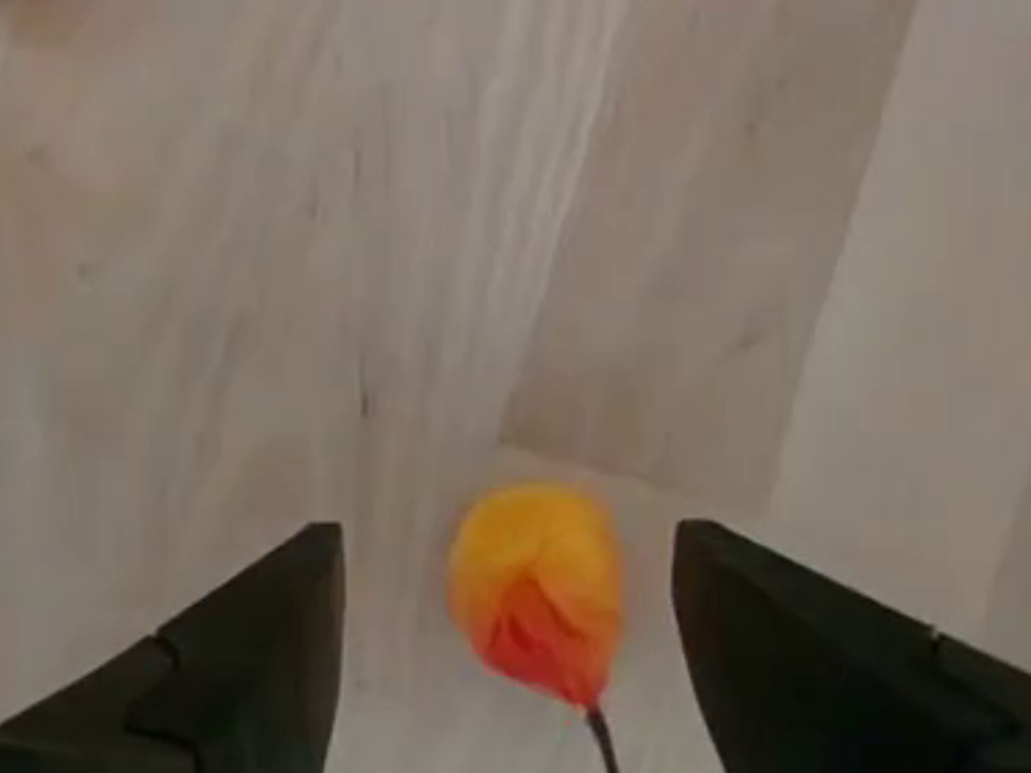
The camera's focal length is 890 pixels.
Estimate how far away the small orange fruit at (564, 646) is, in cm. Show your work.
Physical span ~ 2.1 cm
Opposite edges: (473, 648), (617, 646)
Apparent span = sqrt((617 - 473)**2 + (648 - 646)**2) = 144 px
Depth = focal length * physical span / apparent span = 890 * 2.1 / 144 = 13.0 cm
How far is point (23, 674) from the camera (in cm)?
14.1
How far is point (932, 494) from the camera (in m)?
0.15
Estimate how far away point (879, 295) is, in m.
0.15
